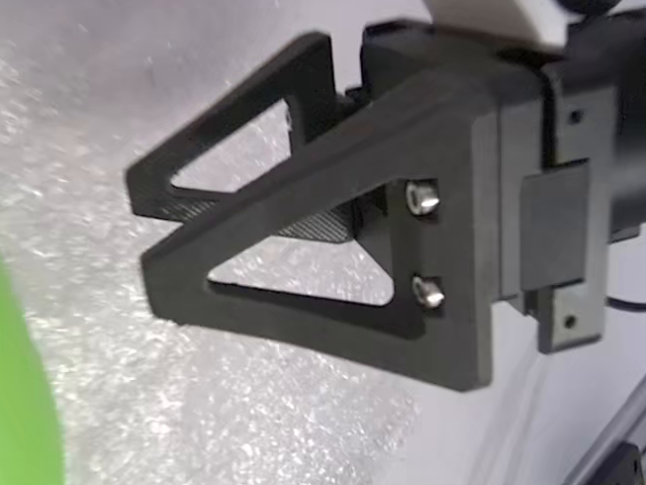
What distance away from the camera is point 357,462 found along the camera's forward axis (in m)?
0.380

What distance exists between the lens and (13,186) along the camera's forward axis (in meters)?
0.229

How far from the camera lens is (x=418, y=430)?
42.0 cm

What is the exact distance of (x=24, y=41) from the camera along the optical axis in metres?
0.227

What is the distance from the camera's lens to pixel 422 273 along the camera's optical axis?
16.5 centimetres

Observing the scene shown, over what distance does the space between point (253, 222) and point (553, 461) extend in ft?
1.468

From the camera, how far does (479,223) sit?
0.509ft

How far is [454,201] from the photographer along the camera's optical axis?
15.4 cm

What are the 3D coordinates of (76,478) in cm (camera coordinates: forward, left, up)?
(25.7, 10.0, -8.9)

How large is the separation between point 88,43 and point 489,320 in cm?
17.6

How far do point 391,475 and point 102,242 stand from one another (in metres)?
0.228

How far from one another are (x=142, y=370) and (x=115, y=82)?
0.114m

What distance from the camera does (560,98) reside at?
0.155 meters

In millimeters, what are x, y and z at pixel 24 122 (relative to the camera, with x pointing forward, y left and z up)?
(230, 111, 42)

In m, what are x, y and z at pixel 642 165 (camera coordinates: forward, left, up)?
(0.180, -0.073, 0.018)

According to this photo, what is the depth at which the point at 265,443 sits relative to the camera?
13.06 inches

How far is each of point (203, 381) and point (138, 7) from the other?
0.512ft
